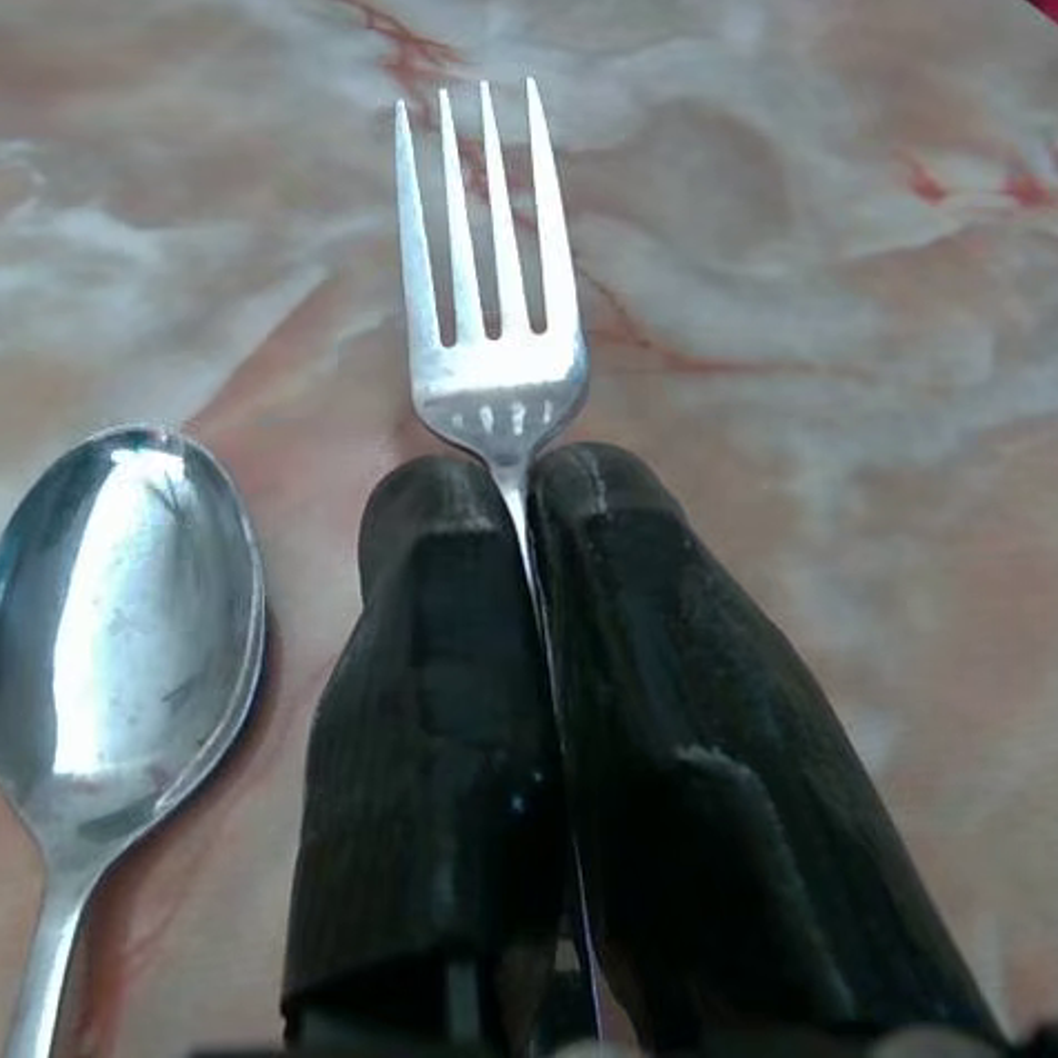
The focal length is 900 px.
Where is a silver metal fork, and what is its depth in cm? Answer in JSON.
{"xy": [494, 396], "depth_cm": 12.6}
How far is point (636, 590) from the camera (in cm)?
7.1
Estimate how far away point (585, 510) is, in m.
0.083
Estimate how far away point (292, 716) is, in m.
0.130
